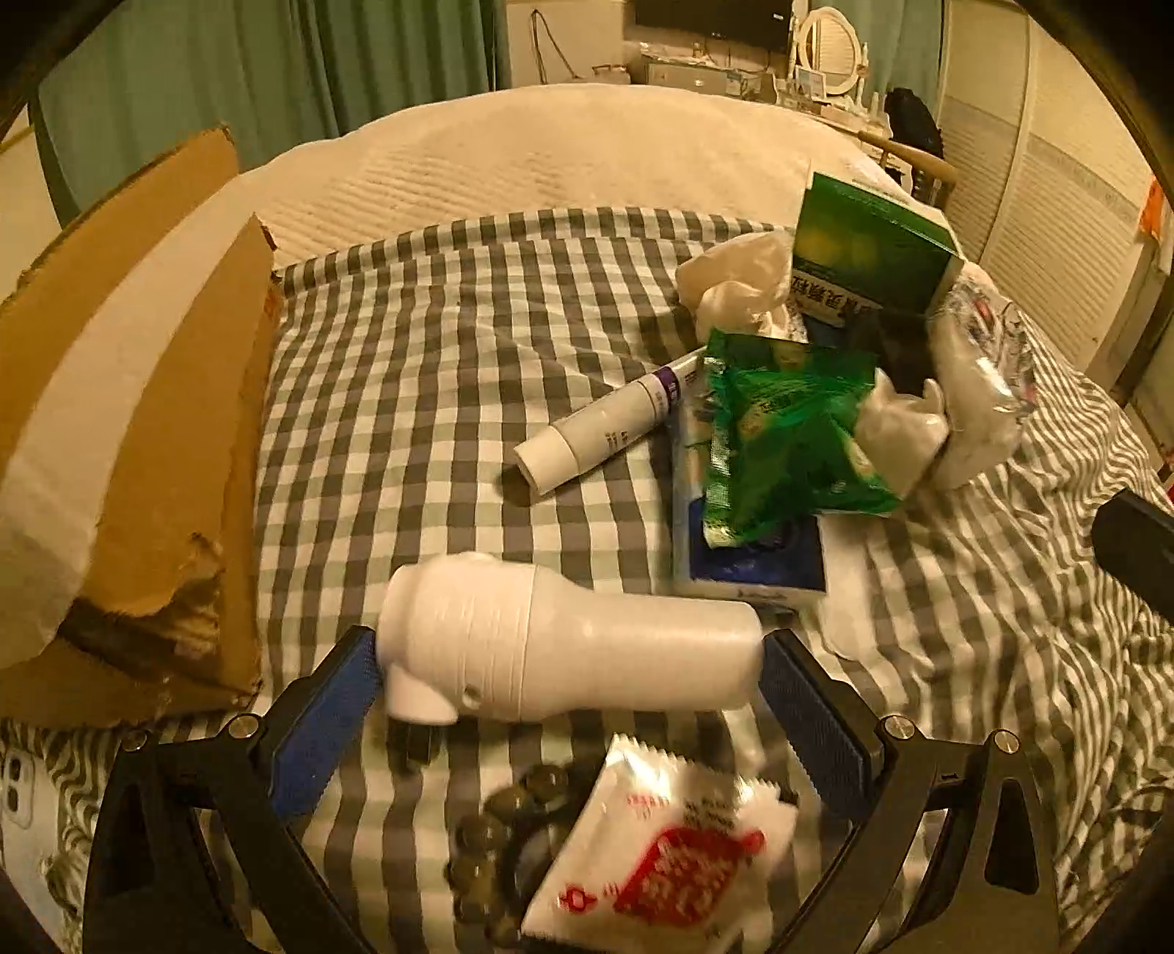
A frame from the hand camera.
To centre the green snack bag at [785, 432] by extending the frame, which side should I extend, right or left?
right
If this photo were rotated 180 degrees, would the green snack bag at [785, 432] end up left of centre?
yes
